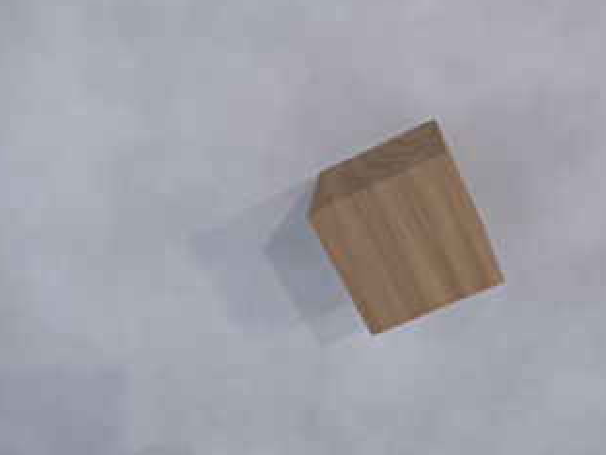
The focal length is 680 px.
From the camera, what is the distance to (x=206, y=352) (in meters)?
0.29

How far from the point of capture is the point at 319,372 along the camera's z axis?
29.1 cm

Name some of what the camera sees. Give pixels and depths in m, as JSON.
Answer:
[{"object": "block", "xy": [403, 230], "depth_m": 0.213}]

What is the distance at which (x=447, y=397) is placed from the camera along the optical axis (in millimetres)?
289

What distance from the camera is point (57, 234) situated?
28.1cm

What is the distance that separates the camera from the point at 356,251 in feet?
0.71
